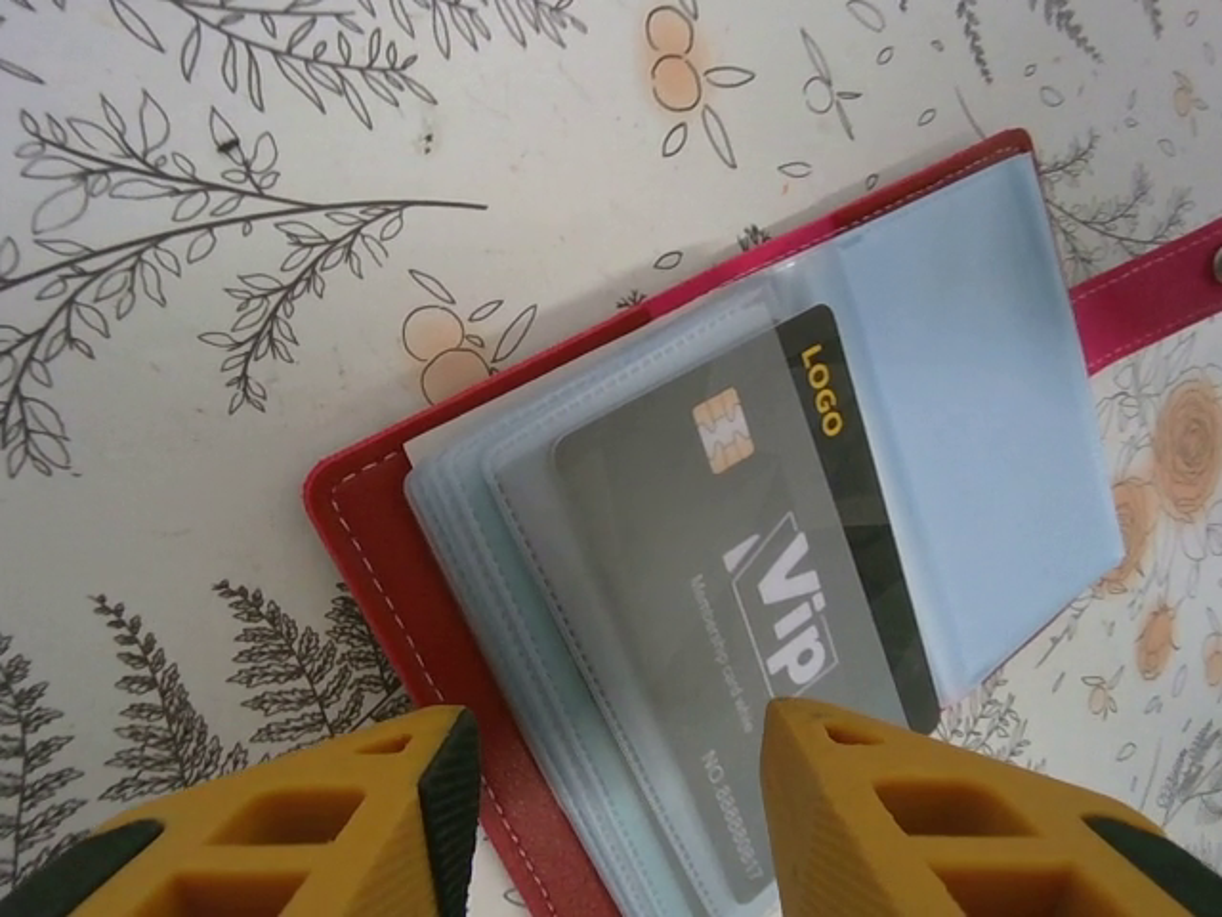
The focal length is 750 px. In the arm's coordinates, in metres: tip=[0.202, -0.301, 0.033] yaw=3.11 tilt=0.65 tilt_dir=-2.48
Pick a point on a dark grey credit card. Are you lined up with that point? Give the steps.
Dark grey credit card: at (745, 562)
Going straight down, the gripper lands at: (566, 702)
Offset right in the image ≈ 0.033 m
Offset up in the image ≈ 0.016 m
Image right, in the arm's axes = (cos(yaw), sin(yaw)) = (cos(3.11), sin(3.11)) = (-1.000, 0.032)
Image up, in the arm's axes = (-sin(yaw), cos(yaw)) = (-0.032, -1.000)
Move = offset right * image right + offset up * image up = 0.033 * (-1.000, 0.032) + 0.016 * (-0.032, -1.000) = (-0.034, -0.015) m
New position = tip + move = (0.202, -0.301) + (-0.034, -0.015) = (0.168, -0.316) m
Distance to move = sqrt((-0.034)^2 + (-0.015)^2) = 0.037 m
Lined up (within 0.02 m)? 0.037 >= 0.02, so no
